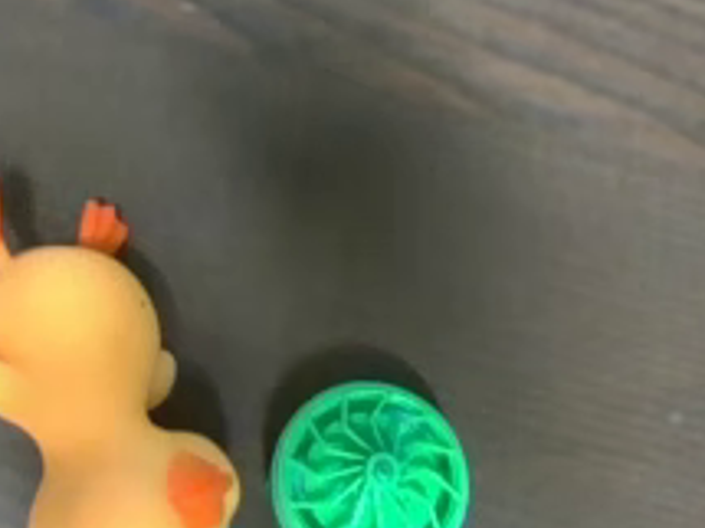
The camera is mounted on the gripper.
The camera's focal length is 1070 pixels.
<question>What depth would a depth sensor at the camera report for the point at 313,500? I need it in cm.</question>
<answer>Approximately 26.8cm.</answer>
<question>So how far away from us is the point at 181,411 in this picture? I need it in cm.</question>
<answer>Approximately 29.4cm.</answer>
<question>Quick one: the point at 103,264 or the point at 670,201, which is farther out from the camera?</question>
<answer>The point at 670,201.</answer>
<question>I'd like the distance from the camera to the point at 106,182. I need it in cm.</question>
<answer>Approximately 31.3cm.</answer>
